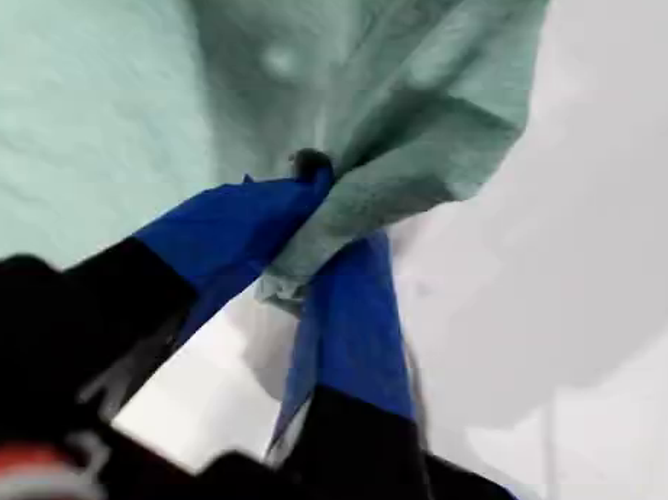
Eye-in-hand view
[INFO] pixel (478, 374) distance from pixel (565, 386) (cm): 3.6
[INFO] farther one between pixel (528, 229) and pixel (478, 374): pixel (478, 374)
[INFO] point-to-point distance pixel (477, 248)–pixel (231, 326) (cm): 12.4
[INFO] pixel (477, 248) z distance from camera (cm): 27.4
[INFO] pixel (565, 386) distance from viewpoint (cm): 30.8
